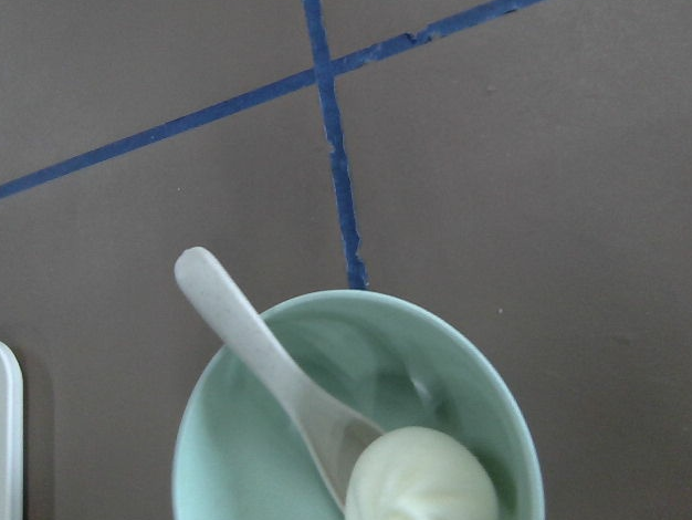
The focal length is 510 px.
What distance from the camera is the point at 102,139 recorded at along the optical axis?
324 millimetres

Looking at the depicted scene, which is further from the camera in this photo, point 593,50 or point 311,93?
point 311,93

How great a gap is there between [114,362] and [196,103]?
0.517 feet

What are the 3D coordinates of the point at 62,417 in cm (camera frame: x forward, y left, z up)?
(29.7, 16.4, -9.1)

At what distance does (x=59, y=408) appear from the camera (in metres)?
0.299

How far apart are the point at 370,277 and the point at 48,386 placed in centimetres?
20.8

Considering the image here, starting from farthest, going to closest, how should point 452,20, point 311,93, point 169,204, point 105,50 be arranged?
1. point 105,50
2. point 169,204
3. point 311,93
4. point 452,20

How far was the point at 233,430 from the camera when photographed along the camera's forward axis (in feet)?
0.731

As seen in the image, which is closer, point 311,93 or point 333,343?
point 333,343

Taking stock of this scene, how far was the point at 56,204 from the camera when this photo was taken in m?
0.328

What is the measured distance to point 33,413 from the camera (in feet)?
0.997

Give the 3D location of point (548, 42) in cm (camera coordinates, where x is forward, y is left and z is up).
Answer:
(23.9, -9.5, 10.2)

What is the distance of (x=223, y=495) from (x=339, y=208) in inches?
5.56

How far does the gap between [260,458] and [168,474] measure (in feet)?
0.243

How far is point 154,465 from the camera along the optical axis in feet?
0.891

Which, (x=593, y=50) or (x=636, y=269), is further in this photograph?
(x=593, y=50)

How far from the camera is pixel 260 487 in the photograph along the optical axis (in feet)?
0.729

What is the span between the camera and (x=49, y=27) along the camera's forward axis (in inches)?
14.19

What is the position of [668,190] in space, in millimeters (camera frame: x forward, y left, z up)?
(212, -134, 29)

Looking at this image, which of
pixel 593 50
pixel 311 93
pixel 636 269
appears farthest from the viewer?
pixel 311 93

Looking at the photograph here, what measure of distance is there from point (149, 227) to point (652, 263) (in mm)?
258

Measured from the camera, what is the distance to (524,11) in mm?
245

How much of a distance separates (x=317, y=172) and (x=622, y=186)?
0.143m
